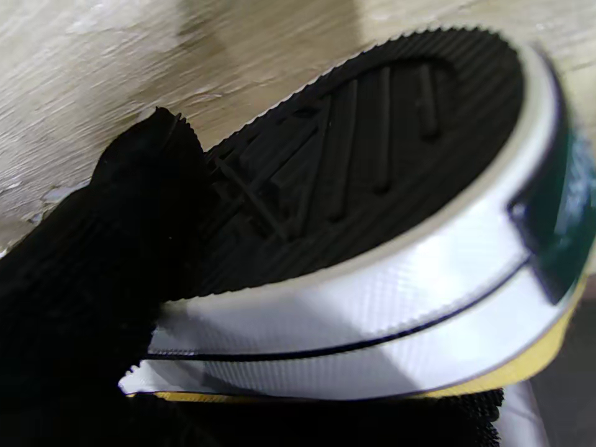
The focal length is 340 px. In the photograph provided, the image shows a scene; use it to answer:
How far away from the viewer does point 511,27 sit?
0.100 m

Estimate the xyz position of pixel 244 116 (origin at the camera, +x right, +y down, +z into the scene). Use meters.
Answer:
(-0.019, -0.038, 0.121)

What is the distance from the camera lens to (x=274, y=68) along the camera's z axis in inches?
4.11

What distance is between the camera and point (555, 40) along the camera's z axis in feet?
0.343

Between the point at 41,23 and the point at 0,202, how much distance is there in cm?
11.7

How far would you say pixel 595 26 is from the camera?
0.333ft

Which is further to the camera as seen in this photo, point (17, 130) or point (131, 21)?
point (17, 130)

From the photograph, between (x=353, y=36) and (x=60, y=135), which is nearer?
(x=353, y=36)

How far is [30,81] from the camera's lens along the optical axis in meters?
0.098

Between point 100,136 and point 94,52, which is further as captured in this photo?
point 100,136

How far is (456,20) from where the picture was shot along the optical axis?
96 mm

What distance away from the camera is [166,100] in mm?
111

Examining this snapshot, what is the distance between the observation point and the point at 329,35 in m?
0.096

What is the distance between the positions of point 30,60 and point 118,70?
0.078ft

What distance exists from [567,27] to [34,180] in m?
0.200

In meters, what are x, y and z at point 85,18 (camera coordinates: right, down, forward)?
(-0.054, -0.052, 0.084)

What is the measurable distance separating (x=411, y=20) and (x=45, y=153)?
0.450 ft

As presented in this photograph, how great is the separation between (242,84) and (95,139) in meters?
0.062

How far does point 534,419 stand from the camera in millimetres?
331

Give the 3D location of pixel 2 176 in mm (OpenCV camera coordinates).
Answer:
(-130, -21, 138)
